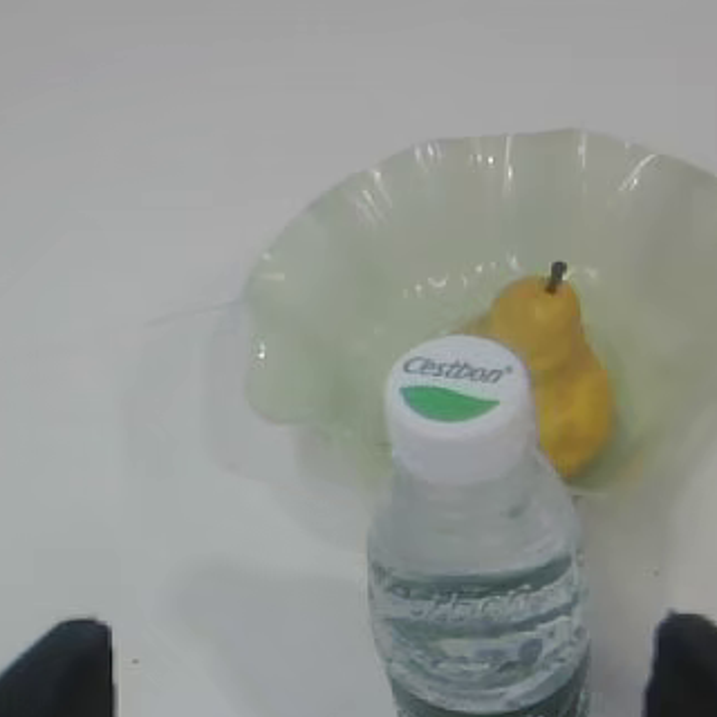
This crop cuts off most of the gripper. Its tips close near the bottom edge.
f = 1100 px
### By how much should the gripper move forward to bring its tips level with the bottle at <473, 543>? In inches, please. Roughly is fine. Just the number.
5

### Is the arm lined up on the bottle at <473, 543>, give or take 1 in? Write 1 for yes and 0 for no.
0

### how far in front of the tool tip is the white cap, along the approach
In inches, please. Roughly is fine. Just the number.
5

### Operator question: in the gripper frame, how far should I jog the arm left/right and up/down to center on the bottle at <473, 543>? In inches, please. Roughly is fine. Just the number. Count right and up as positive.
(1, -2)

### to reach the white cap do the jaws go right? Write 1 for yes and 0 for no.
1

